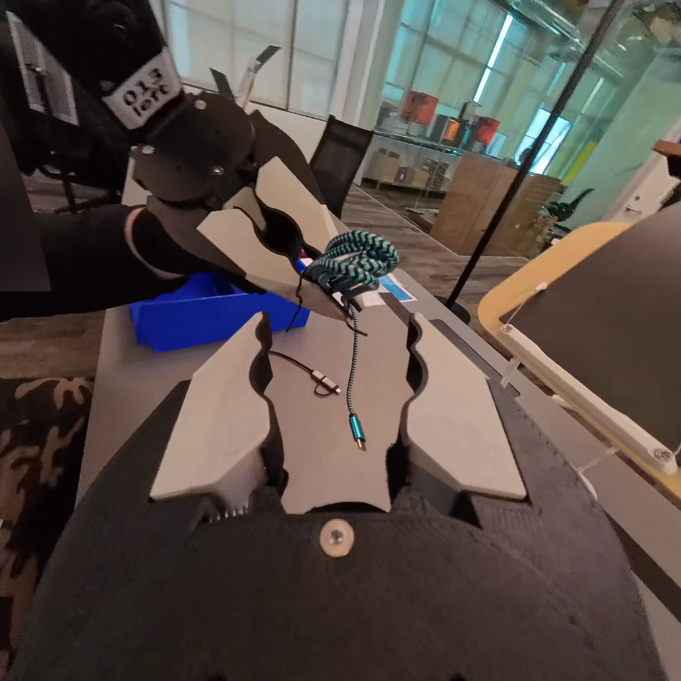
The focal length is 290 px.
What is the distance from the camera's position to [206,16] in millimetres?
3426

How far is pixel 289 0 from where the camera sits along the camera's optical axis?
362.5 centimetres

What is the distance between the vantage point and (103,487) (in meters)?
0.060

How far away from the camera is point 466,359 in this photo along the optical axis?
99 millimetres

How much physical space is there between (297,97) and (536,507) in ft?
18.609

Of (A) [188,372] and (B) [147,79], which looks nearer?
(B) [147,79]

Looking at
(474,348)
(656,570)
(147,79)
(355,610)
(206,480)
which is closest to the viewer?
(355,610)

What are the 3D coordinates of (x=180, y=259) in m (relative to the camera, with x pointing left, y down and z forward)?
(0.145, -0.074, 0.259)

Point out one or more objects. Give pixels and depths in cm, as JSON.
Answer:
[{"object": "teal usb-c plug", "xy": [358, 433], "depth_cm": 34.7}, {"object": "small grey adapter", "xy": [326, 383], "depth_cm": 47.0}, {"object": "grey table", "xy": [121, 368], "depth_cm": 41.2}]

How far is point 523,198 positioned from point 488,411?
4059 mm

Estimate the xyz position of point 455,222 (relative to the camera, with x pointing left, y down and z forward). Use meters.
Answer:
(-1.335, -1.376, 3.324)

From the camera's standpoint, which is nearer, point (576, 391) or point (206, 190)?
point (206, 190)

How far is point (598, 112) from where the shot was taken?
387.2 cm

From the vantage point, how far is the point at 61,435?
13.95 inches

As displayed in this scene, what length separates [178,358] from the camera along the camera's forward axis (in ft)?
1.476

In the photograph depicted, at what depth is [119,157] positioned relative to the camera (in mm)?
1565

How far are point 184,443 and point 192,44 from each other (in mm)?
5352

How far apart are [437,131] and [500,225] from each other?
9.321ft
